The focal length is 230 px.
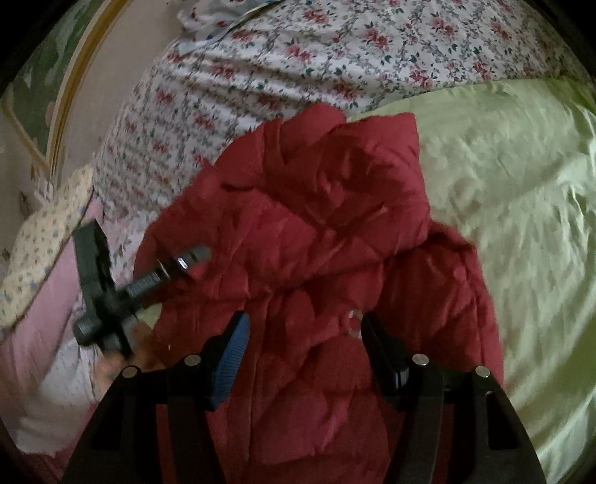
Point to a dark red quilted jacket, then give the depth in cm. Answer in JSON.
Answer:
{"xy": [320, 238], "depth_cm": 23.7}

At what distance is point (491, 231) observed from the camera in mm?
163

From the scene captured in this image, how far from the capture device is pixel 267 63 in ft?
0.98

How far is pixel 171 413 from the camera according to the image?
4.8cm

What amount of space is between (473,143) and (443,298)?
0.775 ft

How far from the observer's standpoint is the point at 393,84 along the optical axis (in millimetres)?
301

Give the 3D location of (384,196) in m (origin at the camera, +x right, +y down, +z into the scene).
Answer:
(0.079, -0.057, 0.206)

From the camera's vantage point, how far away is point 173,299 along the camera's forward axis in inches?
13.21

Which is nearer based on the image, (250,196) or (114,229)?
(250,196)

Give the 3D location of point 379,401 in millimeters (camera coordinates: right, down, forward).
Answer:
(54, 102, 129)

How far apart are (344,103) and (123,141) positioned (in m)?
0.56

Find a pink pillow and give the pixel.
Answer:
(48, 298)

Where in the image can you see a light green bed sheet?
(503,209)

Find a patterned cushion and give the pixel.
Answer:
(41, 238)

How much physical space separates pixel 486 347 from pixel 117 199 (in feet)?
3.10

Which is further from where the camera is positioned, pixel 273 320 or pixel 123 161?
pixel 123 161

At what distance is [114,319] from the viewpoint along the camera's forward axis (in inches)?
5.63

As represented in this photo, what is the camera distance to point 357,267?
20.1cm

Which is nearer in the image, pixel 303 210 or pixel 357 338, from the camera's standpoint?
pixel 357 338

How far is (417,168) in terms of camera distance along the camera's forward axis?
7.91 inches

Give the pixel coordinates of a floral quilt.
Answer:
(298, 56)

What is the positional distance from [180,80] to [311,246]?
433 mm
